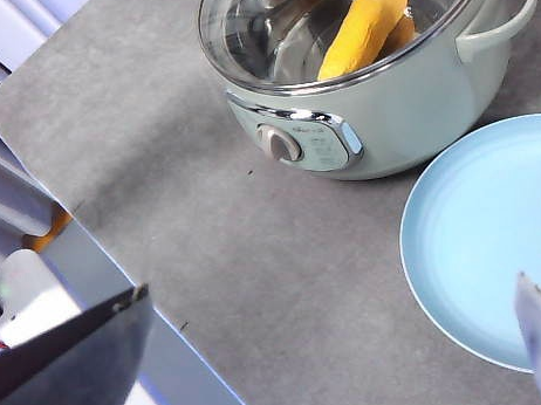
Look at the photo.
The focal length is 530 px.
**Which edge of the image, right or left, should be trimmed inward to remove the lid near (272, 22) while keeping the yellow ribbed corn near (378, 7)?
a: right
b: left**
b

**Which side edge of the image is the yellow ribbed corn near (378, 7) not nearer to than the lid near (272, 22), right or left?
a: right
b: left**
b

